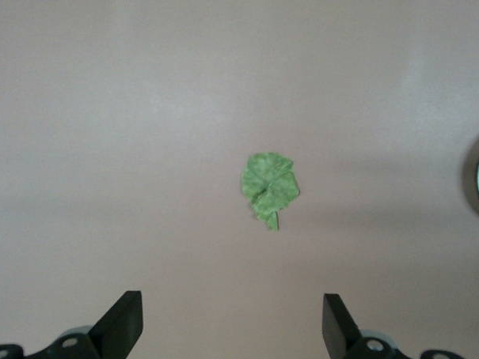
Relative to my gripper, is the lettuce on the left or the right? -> right
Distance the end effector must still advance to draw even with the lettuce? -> 41.6 cm
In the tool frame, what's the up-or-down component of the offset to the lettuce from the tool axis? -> 3.7 cm up
